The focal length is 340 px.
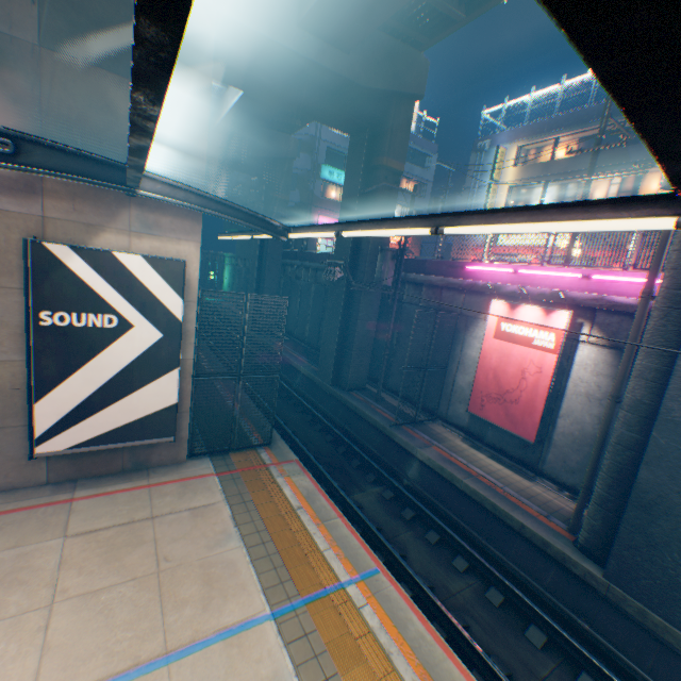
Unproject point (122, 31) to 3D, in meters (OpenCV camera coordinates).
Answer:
(-4.35, -6.17, 6.80)

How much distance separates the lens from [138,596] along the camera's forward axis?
5723mm

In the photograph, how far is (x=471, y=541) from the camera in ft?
33.1

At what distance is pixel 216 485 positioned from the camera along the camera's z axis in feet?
28.7

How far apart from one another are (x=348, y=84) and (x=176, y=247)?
406 inches

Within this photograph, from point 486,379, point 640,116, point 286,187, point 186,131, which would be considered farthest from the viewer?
point 286,187

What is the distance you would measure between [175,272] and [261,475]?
5.78 meters

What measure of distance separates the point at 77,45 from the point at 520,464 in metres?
16.2

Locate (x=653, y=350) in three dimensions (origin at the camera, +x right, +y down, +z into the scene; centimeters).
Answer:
(676, 22, 734)

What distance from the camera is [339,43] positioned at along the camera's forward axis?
12.3m

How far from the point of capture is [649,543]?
7035 mm

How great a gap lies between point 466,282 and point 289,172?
62.9 ft

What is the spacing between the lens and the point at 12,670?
14.8 ft

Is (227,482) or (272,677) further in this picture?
(227,482)

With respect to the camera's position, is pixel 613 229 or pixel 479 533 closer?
pixel 613 229

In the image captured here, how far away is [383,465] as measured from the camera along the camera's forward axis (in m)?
13.5

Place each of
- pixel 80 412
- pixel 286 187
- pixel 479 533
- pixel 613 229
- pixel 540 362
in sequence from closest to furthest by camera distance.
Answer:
pixel 613 229 → pixel 80 412 → pixel 479 533 → pixel 540 362 → pixel 286 187

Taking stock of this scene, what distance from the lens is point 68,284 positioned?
662 centimetres

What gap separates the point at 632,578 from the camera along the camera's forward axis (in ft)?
23.8

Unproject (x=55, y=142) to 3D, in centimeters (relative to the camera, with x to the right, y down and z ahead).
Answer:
(-558, -389, 668)

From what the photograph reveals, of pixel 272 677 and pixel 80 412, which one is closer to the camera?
pixel 272 677

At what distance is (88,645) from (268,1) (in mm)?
16702

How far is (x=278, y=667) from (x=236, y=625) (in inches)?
36.7
